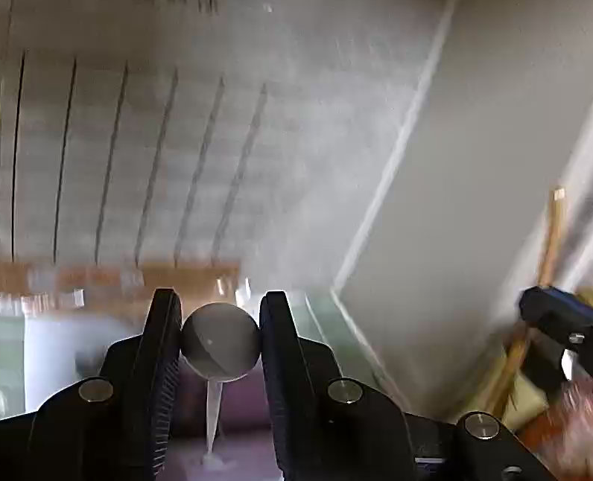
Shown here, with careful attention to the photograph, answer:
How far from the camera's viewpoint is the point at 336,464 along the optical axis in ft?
0.225

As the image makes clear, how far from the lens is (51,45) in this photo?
0.274 m

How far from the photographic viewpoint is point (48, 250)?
0.376 m

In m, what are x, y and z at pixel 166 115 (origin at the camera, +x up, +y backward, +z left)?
(0.101, -0.353, 0.105)

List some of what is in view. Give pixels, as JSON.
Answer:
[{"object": "purple caddy", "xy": [238, 436]}]

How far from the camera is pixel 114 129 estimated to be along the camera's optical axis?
339mm

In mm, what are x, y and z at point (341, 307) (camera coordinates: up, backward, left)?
(-87, -588, -59)

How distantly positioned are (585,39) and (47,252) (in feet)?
1.675

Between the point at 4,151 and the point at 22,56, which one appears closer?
the point at 22,56

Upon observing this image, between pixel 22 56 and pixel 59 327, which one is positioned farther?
pixel 59 327

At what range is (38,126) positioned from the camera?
0.306 m

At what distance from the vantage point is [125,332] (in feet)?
1.455

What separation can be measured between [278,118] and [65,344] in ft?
0.993

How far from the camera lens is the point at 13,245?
0.356 m

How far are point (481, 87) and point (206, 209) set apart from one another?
293mm

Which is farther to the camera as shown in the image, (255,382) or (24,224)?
(255,382)

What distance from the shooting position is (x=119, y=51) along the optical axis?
0.301m

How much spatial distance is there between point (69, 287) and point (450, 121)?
0.416m
